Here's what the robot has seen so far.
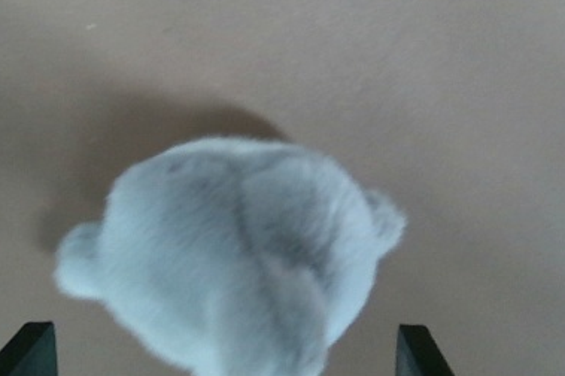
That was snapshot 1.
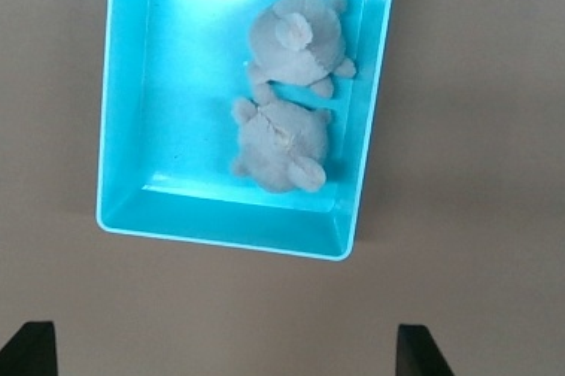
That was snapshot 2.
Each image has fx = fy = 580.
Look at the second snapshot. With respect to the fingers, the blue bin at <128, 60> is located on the left.
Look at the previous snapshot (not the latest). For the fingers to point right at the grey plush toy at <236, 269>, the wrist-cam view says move up.
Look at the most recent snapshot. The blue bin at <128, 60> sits 22 inches from the camera.
